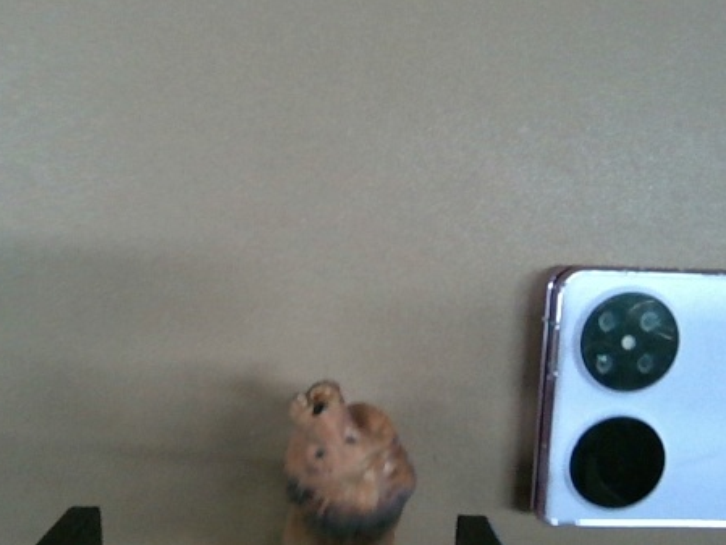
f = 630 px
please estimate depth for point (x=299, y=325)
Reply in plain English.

The distance between the lens and point (x=299, y=325) is 20.4 cm.

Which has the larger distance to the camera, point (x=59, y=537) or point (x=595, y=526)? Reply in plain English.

As for point (x=59, y=537) and point (x=595, y=526), the farther away is point (x=595, y=526).

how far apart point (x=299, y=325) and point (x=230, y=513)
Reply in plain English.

Going straight from point (x=299, y=325) to point (x=230, y=513) covers 6.9 cm.

